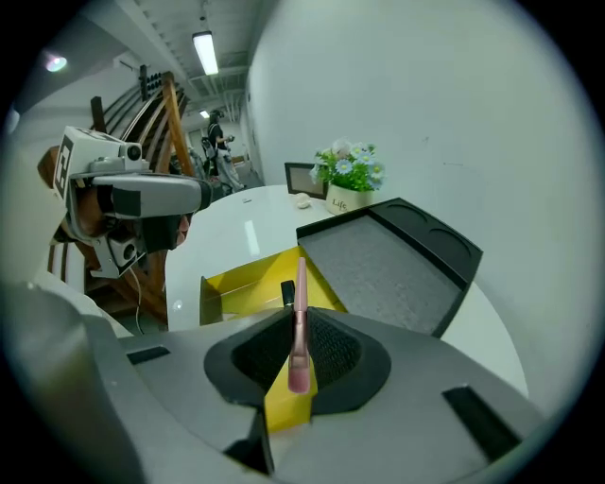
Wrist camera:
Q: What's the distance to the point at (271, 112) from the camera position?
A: 111.1 cm
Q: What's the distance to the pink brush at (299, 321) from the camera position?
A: 10.8 cm
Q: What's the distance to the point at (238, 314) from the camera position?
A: 18.6 cm
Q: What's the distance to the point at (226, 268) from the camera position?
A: 25.8 cm
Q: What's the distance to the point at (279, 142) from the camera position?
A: 116.3 cm
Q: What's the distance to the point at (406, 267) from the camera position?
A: 16.0 cm
